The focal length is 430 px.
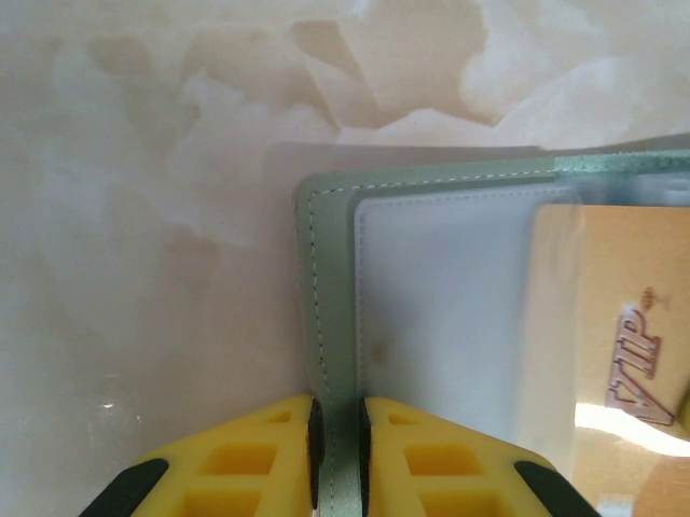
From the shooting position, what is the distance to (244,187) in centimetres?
8.3

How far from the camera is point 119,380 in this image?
0.280 ft

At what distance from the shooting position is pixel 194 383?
89mm

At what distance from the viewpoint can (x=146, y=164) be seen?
7.9cm

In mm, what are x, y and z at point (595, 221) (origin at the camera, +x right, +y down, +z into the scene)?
(57, -9, 93)

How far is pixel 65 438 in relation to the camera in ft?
0.279

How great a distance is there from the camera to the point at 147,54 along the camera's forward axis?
76mm

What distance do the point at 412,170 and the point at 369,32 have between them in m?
0.028

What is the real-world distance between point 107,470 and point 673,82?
0.504ft

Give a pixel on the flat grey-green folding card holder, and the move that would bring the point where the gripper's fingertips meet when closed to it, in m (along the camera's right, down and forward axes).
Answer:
(432, 323), offset (0.020, -0.021, 0.000)

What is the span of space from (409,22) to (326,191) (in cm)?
3.8

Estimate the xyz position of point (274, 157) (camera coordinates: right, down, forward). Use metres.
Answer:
(-0.012, -0.021, 0.084)

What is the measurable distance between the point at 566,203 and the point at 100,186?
0.318ft

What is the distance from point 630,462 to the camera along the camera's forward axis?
10.2cm

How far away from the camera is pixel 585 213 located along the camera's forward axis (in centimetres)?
9.3
